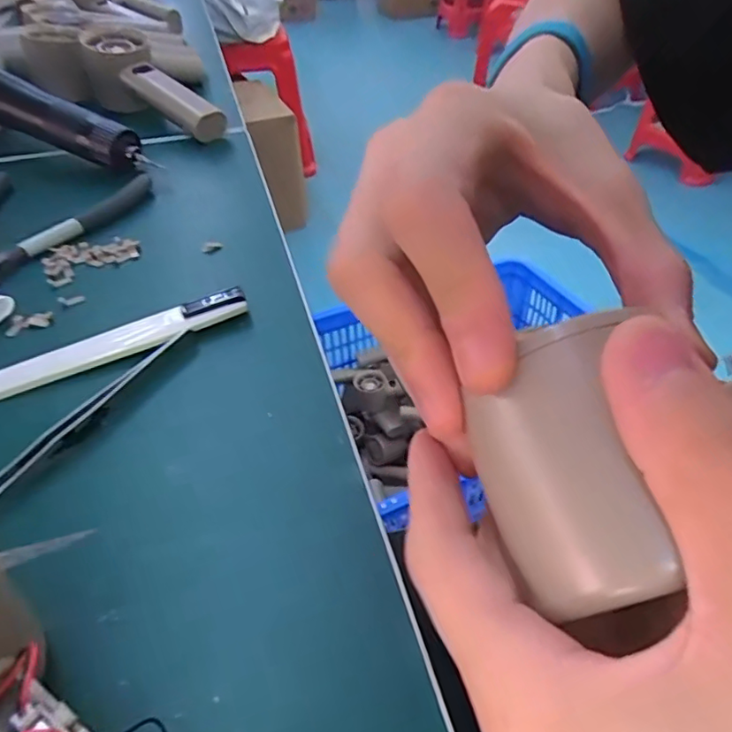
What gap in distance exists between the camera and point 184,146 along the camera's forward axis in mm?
470

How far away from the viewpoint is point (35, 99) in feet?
1.42

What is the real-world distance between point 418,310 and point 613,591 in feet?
0.25

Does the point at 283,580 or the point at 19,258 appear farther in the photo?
the point at 19,258

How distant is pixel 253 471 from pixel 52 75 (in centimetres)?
53.6

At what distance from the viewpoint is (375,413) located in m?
1.00

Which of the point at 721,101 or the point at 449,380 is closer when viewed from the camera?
the point at 449,380

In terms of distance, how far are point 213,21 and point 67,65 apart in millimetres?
1237

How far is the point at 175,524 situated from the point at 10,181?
34.2cm

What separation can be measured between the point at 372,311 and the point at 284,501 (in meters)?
0.11

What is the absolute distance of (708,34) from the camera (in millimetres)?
267

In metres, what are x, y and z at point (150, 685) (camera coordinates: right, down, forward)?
(-0.064, 0.096, 0.170)

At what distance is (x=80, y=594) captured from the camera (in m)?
0.19

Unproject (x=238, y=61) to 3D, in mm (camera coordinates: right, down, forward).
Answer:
(-381, -909, 1702)

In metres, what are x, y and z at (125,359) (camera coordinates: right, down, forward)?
(-0.116, -0.003, 0.276)

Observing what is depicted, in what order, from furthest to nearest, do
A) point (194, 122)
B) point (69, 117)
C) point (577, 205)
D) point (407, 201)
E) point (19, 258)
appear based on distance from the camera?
point (194, 122), point (69, 117), point (19, 258), point (577, 205), point (407, 201)

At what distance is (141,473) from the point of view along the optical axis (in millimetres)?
232

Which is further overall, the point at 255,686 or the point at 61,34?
the point at 61,34

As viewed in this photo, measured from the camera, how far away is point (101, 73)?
484mm

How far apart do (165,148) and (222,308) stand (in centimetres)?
23.7

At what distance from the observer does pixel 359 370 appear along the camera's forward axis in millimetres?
1014

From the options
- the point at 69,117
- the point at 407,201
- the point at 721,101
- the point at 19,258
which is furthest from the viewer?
the point at 69,117

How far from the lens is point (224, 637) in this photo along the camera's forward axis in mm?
185
